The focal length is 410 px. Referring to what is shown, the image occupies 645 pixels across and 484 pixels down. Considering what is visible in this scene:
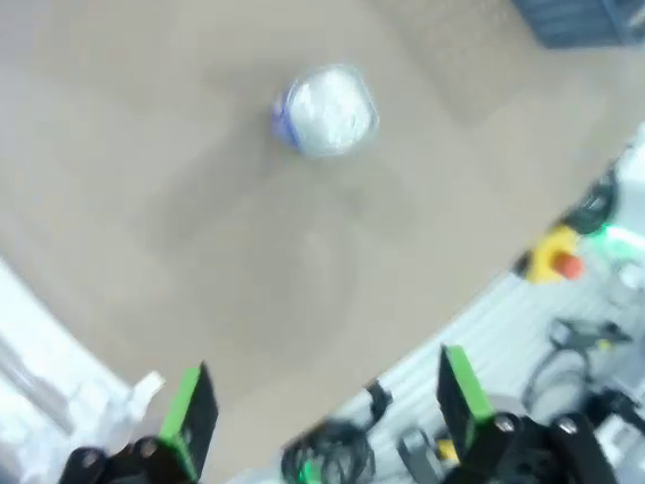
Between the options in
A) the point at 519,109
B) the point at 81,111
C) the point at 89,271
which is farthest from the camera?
the point at 519,109

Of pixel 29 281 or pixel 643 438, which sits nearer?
pixel 29 281

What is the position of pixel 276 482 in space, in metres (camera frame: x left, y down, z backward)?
(0.074, 0.394, -0.596)

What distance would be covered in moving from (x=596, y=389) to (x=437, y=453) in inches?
15.89

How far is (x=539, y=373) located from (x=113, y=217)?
72.8cm

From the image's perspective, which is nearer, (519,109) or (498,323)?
(519,109)

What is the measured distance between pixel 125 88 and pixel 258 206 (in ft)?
0.521

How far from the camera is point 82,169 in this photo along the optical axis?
0.319m

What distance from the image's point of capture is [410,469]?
621mm

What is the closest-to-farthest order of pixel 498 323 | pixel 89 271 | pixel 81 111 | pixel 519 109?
pixel 81 111, pixel 89 271, pixel 519 109, pixel 498 323

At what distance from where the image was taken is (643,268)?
1.941ft

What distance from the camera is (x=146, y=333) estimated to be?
0.367 meters

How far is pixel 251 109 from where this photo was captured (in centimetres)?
33.7

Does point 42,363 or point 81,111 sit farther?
point 42,363

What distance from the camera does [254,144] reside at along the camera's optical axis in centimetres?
34.5

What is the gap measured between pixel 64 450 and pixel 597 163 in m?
0.721

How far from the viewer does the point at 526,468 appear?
0.092 meters

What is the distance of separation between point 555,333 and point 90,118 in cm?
74.9

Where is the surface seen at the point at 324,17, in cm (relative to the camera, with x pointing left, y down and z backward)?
(-0.3, -19.8, -32.9)

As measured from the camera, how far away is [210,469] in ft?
1.380

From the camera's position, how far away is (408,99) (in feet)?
1.187

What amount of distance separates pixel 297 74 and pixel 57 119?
0.218m

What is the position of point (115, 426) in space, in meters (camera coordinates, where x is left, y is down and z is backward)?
(0.206, 0.184, -0.349)
